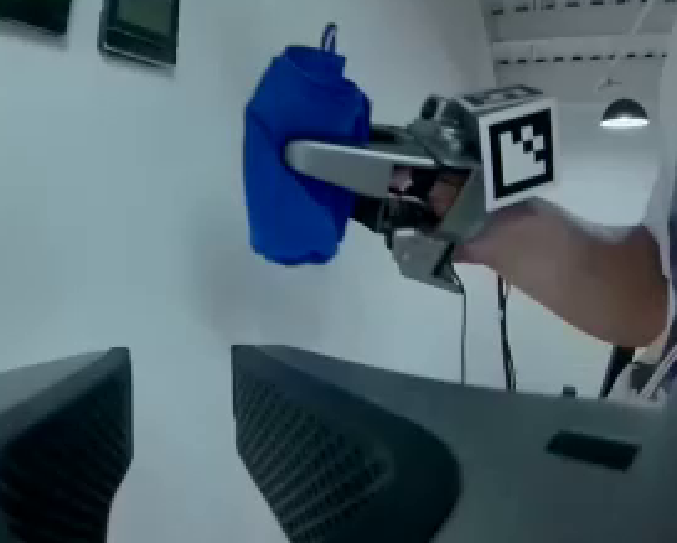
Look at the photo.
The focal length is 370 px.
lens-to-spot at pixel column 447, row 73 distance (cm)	147.2
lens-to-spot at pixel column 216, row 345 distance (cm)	43.0
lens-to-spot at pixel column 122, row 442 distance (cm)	10.3
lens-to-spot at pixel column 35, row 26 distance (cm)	16.9
